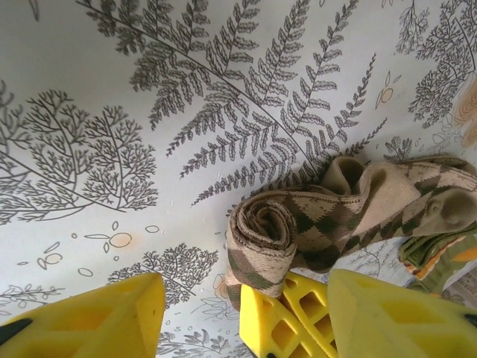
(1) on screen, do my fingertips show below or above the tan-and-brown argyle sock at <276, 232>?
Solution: Below
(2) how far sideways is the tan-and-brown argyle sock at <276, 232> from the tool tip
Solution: Right by 0.5 in
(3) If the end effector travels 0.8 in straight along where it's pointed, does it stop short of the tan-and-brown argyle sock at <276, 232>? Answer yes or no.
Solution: Yes
